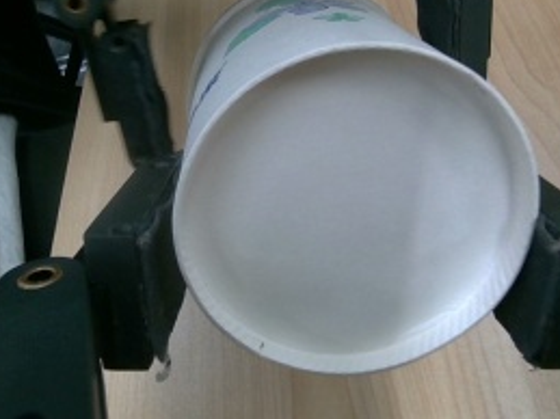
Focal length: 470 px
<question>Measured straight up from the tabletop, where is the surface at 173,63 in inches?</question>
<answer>approximately 0.0 inches</answer>
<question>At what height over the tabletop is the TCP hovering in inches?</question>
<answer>approximately 3.8 inches</answer>
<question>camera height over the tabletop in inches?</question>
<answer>approximately 7.6 inches</answer>
